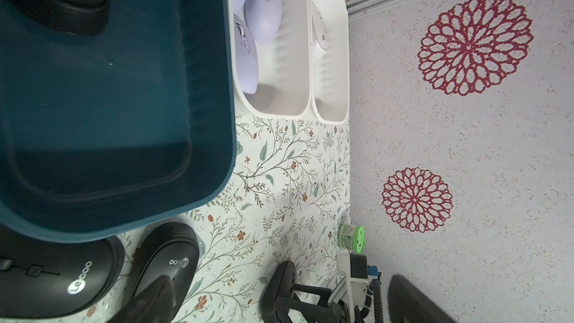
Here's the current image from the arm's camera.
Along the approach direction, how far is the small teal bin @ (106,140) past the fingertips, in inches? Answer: 4.7 in
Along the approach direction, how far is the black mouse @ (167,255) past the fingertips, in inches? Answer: 3.7 in
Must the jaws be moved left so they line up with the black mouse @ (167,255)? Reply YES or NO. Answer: YES
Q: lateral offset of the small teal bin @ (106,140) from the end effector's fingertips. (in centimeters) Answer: left: 15.2 cm
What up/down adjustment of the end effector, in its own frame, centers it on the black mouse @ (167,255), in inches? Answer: down: 3.5 in
